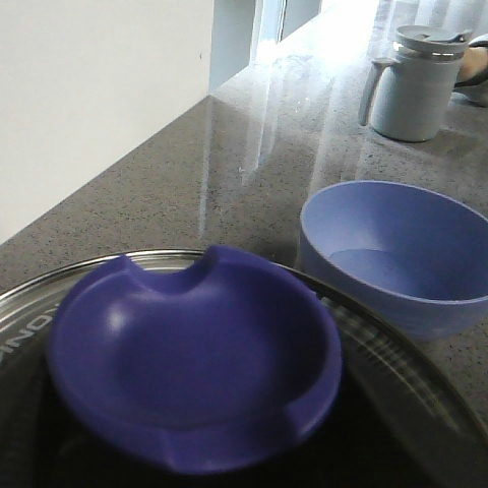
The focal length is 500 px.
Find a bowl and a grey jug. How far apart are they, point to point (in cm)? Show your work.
Bowl: at (424, 259), depth: about 43.1 cm
Grey jug: at (409, 88), depth: about 61.2 cm
Offset in the image plane: about 20.4 cm
Depth offset = 61.2 - 43.1 = 18.1 cm
Straight-line distance = sqrt(offset in the image plane^2 + depth offset^2) = sqrt(20.4^2 + 18.1^2) = 27.3 cm
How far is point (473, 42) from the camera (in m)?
0.732
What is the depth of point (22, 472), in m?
0.099
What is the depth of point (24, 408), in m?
0.100
